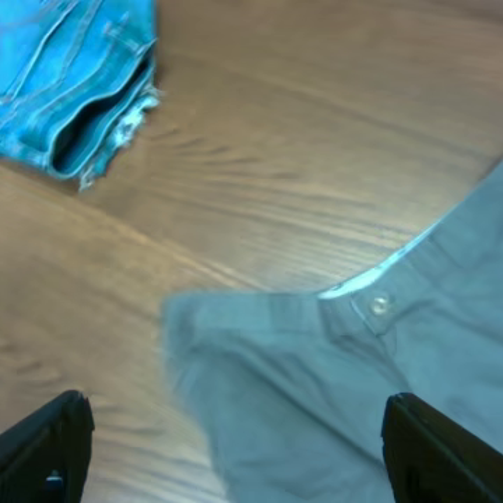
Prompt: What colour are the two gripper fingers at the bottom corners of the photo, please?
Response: Black

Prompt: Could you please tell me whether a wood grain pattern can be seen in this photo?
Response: Yes, the surface shows a wood grain pattern.

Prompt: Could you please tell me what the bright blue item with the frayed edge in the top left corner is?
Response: It is a folded piece of denim clothing.

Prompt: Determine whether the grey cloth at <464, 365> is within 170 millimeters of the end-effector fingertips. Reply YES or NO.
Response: NO

